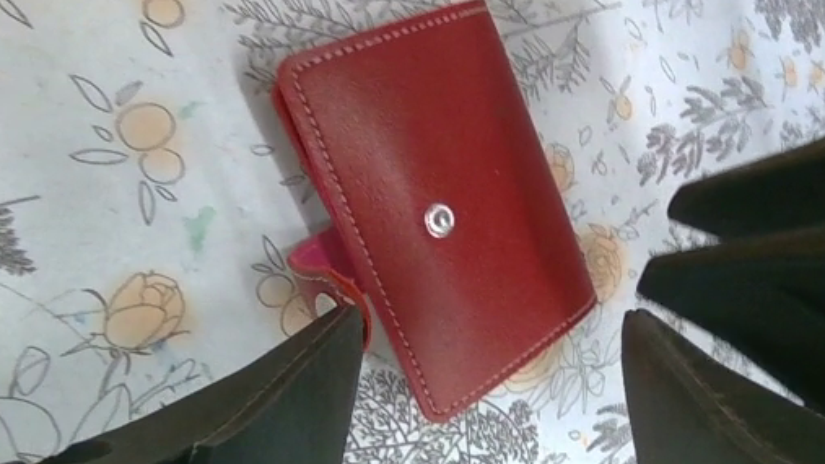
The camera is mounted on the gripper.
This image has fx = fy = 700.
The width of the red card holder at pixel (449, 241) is 8.3 centimeters.
